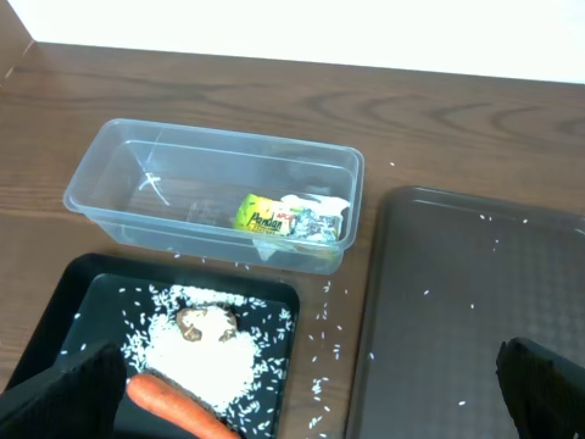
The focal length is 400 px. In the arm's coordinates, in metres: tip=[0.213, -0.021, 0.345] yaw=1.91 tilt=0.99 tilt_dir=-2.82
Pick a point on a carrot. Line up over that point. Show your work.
Carrot: at (157, 398)
Spot straight below the gripper: (301, 430)
Gap right in the picture ≈ -0.145 m
Gap up in the picture ≈ 0.026 m
Picture right, in the arm's axes = (cos(yaw), sin(yaw)) = (cos(1.91), sin(1.91)) = (-0.333, 0.943)
Picture up, in the arm's axes = (-sin(yaw), cos(yaw)) = (-0.943, -0.333)
Move = gap right × picture right + gap up × picture up = -0.145 × (-0.333, 0.943) + 0.026 × (-0.943, -0.333) = (0.024, -0.145) m
Target = tip + move = (0.213, -0.021) + (0.024, -0.145) = (0.237, -0.166) m
Length of the move = √(0.024² + (-0.145)²) = 0.147 m
Lined up to begin with (within 0.02 m)? 0.147 ≥ 0.02, so no
